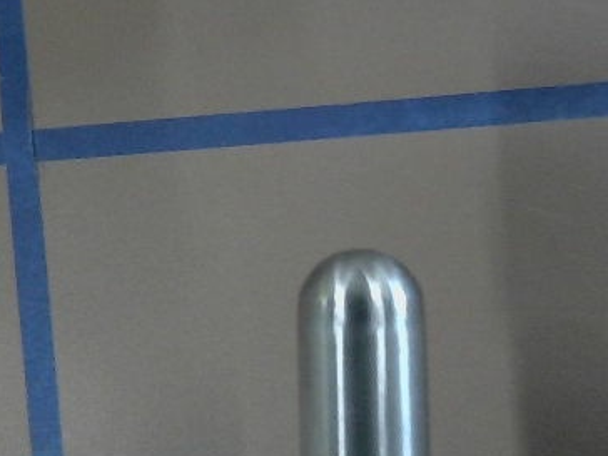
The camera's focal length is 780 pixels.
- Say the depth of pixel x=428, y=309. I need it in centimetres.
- 22.5 centimetres
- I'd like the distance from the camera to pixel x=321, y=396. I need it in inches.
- 5.7 inches
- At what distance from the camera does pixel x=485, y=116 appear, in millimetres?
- 219 millimetres
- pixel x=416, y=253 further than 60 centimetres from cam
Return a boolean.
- false
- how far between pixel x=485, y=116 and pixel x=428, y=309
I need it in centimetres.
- 5.8 centimetres
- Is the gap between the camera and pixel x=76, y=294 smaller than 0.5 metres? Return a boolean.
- true
